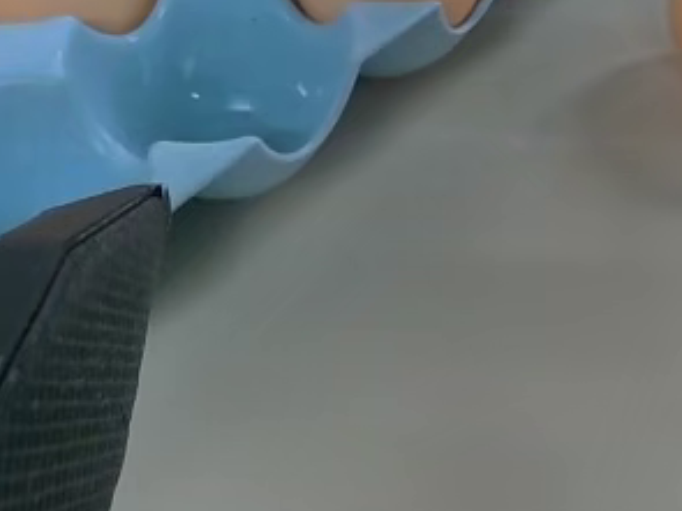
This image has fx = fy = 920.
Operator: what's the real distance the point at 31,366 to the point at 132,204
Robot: 0.03 m
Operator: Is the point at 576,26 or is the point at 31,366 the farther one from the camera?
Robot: the point at 576,26
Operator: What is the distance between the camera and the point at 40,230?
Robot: 0.08 m
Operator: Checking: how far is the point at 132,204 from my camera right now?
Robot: 0.09 m
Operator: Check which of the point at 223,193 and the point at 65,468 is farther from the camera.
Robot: the point at 223,193
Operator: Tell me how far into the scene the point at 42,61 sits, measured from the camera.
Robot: 0.14 m
